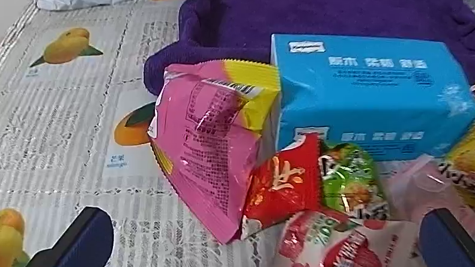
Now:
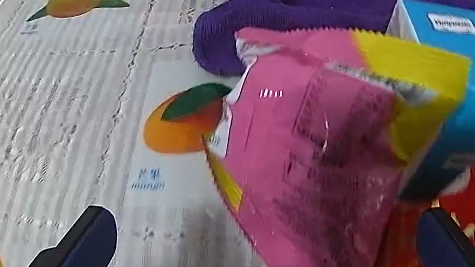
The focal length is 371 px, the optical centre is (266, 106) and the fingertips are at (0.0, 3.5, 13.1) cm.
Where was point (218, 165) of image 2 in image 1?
[157, 147]
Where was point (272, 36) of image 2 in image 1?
[186, 67]
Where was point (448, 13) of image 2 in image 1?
[307, 40]
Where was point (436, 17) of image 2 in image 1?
[295, 43]
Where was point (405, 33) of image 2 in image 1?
[273, 57]
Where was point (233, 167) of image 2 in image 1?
[162, 145]
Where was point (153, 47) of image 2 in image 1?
[120, 82]
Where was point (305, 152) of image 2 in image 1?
[192, 127]
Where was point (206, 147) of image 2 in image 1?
[150, 137]
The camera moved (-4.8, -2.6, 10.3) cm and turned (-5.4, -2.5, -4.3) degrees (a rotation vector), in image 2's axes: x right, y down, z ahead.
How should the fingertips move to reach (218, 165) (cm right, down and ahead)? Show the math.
In image 1: (157, 147)
Lens distortion: small
With the camera's turn undone = (157, 147) rotated by (5.4, 2.5, 4.3) degrees = (173, 104)
Disparity in y = 104 - 165 = -61 px
Pixels from centre = 104 - 106 = -2 px
Depth = (focal length * move down - pixels from centre * move ahead) / disparity = (371 * (-2.6) - (-2) * 10.3) / (-61) = (-964.6 - (-20.6)) / (-61) = -944 / (-61) = 15.5 cm
Right of the camera = (x - centre x) * depth / focal length = (218 - 266) * 15.5 / 371 = -2.0 cm
Down from the camera = (y - centre y) * depth / focal length = (165 - 106) * 15.5 / 371 = 2.5 cm
From the fingertips = (right, down, depth) - fingertips = (-2.0, 2.5, 15.5) - (0.0, 3.5, 13.1) = (-2.0, -1.0, 2.4) cm
Is that point where the fingertips would close? no
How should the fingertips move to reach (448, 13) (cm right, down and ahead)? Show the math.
In image 1: (307, 40)
Lens distortion: too large to triangulate
Depth by eye ~ 17.3 cm
Right of the camera ~ 9.6 cm
Down from the camera ~ -4.9 cm
From the fingertips = (right, down, depth) - fingertips = (9.6, -4.9, 17.3) - (0.0, 3.5, 13.1) = (9.6, -8.4, 4.2) cm
Is that point where the fingertips would close? no
